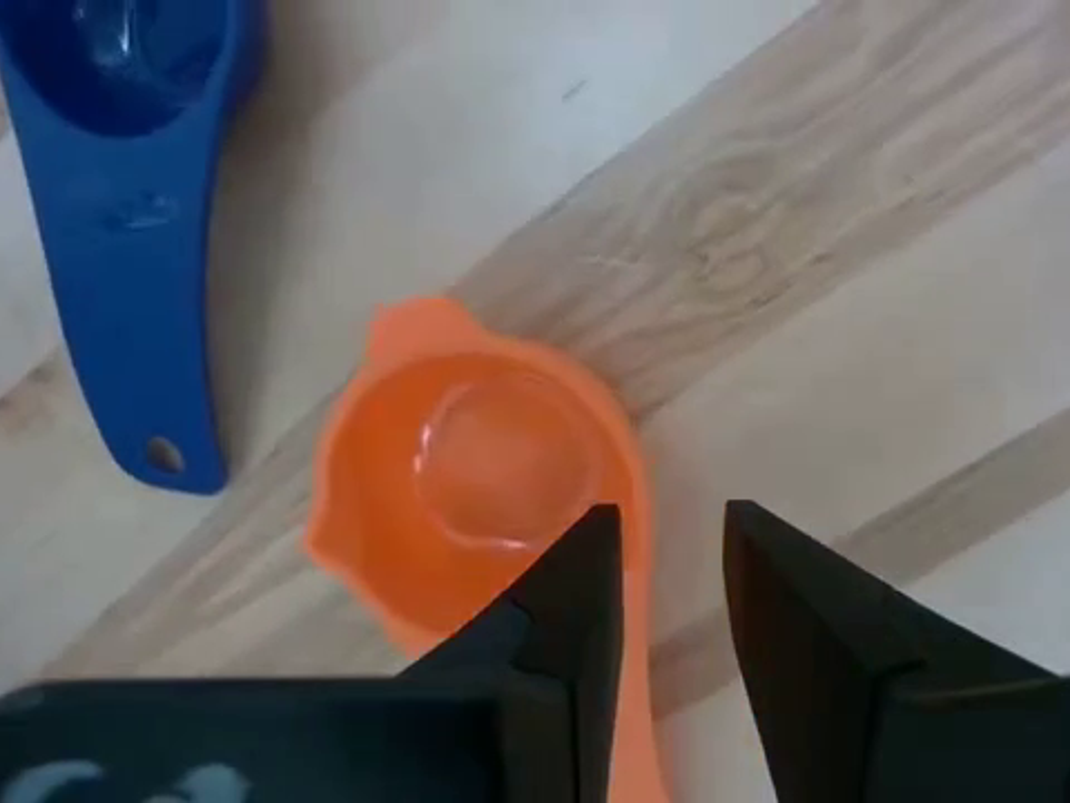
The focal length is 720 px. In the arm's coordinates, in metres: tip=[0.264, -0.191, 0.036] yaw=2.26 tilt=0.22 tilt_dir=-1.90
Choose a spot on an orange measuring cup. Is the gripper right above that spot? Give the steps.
Orange measuring cup: pixel (469, 482)
Where the gripper would land: (678, 462)
Error right in the image ≈ -0.044 m
Error up in the image ≈ -0.004 m
Image right, in the arm's axes = (cos(yaw), sin(yaw)) = (cos(2.26), sin(2.26)) = (-0.636, 0.772)
Image up, in the arm's axes = (-sin(yaw), cos(yaw)) = (-0.772, -0.636)
Move = error right · image right + error up · image up = -0.044 · (-0.636, 0.772) + (-0.004) · (-0.772, -0.636) = (0.031, -0.031) m
Target = tip + move = (0.264, -0.191) + (0.031, -0.031) = (0.295, -0.222) m
Length of the move = √(0.031² + (-0.031)²) = 0.044 m
Lined up (within 0.02 m)? 0.044 ≥ 0.02, so no
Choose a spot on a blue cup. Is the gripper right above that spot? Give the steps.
Blue cup: pixel (125, 134)
Where the gripper would land: (678, 462)
Error right in the image ≈ -0.109 m
Error up in the image ≈ 0.068 m
Image right, in the arm's axes = (cos(yaw), sin(yaw)) = (cos(2.26), sin(2.26)) = (-0.636, 0.772)
Image up, in the arm's axes = (-sin(yaw), cos(yaw)) = (-0.772, -0.636)
Move = error right · image right + error up · image up = -0.109 · (-0.636, 0.772) + 0.068 · (-0.772, -0.636) = (0.017, -0.127) m
Target = tip + move = (0.264, -0.191) + (0.017, -0.127) = (0.281, -0.318) m
Length of the move = √(0.017² + (-0.127)²) = 0.128 m
Lined up (within 0.02 m)? 0.128 ≥ 0.02, so no
